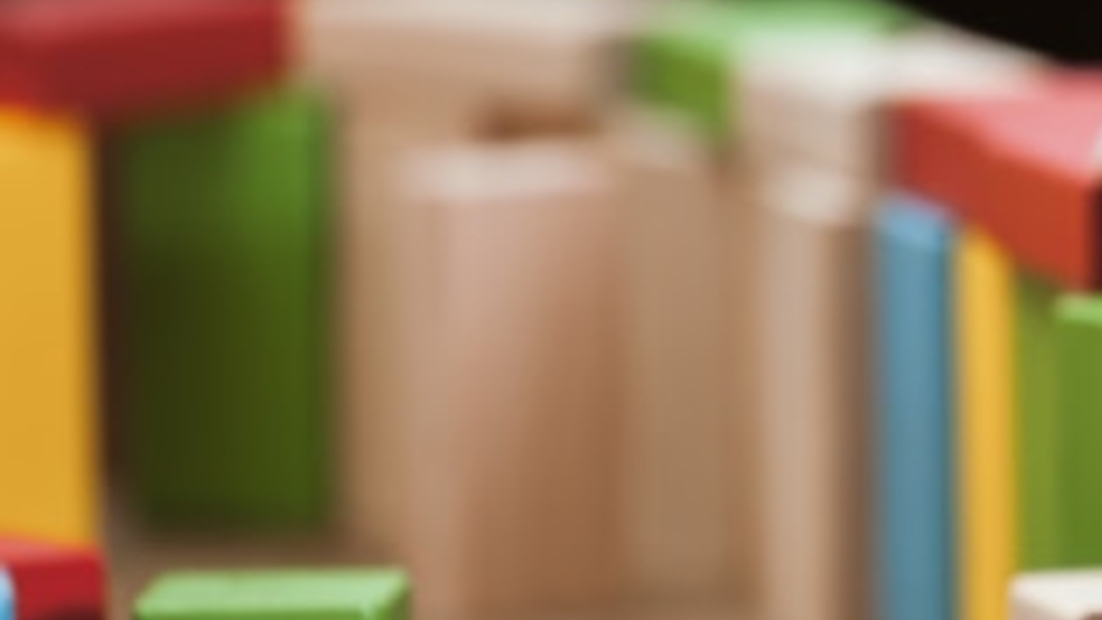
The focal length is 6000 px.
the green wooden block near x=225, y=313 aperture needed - 1.2 inches.
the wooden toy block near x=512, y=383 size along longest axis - 2.4 inches.
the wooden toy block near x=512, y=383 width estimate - 1.1 inches.
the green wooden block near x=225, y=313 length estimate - 2.4 inches.
